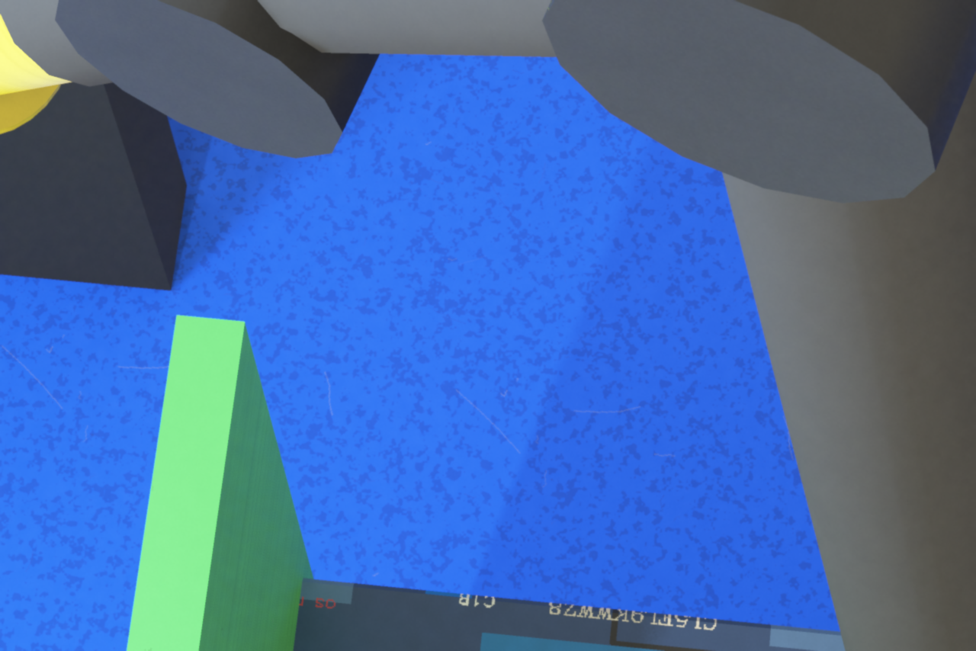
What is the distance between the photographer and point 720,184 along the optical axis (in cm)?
195.4

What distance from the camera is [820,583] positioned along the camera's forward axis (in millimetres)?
1866

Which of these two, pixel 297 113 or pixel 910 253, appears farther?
pixel 297 113

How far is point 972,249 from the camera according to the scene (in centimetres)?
59.8

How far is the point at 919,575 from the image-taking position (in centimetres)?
74.6

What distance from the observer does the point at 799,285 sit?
0.60 m

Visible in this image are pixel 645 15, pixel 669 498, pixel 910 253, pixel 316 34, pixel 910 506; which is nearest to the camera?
pixel 645 15

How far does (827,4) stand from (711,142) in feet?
0.19

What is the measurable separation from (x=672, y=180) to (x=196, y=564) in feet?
3.66

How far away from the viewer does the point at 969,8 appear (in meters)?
0.49

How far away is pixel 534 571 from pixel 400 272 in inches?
8.33

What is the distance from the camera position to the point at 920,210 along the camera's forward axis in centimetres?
56.6

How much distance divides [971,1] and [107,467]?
144.9 cm

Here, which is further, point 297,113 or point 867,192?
point 297,113

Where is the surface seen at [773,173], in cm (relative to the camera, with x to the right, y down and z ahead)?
(4.9, -2.6, 52.5)

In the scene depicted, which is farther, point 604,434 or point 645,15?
point 604,434

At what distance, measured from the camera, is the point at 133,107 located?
5.670 feet

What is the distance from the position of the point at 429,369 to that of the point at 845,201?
139.6 cm

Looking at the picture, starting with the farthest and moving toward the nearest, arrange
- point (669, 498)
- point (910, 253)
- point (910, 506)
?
point (669, 498) > point (910, 506) > point (910, 253)

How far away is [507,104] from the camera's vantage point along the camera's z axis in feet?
6.48

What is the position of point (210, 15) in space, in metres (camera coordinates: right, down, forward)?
(-0.057, -0.064, 0.636)

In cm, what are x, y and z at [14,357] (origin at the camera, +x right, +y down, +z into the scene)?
(-29.6, 2.0, 192.2)

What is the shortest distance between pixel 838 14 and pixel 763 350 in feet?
4.76
